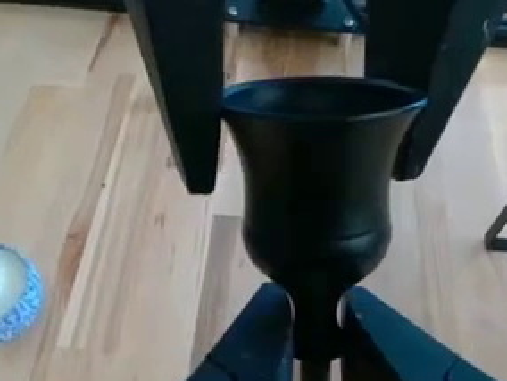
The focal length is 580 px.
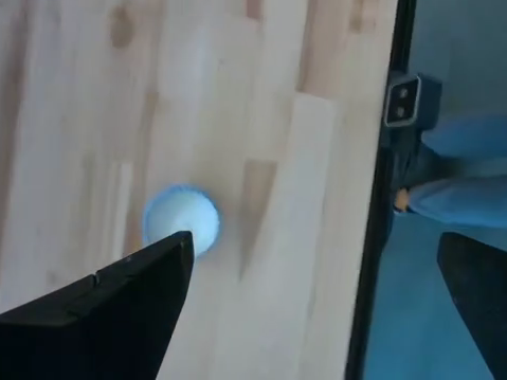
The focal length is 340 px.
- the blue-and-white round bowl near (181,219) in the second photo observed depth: 0.293 meters
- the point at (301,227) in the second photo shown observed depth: 0.344 meters
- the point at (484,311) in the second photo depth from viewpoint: 0.079 meters
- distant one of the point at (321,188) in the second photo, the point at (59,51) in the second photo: the point at (321,188) in the second photo
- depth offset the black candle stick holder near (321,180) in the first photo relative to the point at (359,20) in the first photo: -0.457 meters
